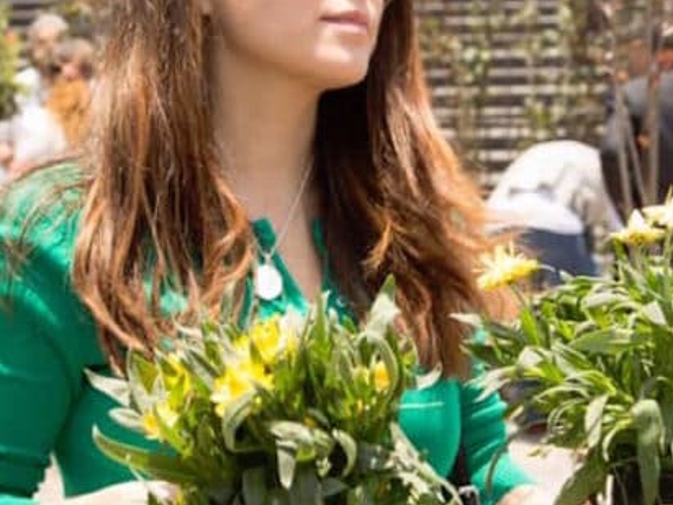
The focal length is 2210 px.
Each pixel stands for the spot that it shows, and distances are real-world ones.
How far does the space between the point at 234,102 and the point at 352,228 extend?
8.3 inches

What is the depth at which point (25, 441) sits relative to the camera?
2.47 m

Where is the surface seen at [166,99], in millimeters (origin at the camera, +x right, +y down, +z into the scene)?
(-198, -178, 2588)

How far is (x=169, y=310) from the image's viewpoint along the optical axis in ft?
8.08

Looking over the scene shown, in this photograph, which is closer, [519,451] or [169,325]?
[169,325]

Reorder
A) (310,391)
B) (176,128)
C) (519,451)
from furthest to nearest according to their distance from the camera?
1. (519,451)
2. (176,128)
3. (310,391)

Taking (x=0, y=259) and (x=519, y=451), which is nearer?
(x=0, y=259)

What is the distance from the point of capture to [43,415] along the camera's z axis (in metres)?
2.46

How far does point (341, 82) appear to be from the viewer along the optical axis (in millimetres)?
2617

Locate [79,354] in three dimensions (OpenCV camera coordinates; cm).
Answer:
(-29, 11, 246)

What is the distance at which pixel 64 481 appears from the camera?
8.60 feet

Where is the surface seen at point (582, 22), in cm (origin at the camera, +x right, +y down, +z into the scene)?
(148, -139, 1339)

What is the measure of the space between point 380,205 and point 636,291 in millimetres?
339

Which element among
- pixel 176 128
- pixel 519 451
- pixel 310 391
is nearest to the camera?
pixel 310 391

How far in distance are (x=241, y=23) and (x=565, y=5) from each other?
11.2m

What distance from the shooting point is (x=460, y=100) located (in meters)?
13.1

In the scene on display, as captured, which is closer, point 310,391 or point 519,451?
point 310,391

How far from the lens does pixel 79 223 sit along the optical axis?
2496 millimetres

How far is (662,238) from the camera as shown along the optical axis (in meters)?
2.81

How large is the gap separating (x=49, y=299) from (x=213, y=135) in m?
0.31

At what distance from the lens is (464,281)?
2746 mm

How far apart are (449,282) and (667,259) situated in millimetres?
274

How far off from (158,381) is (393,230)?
0.58m
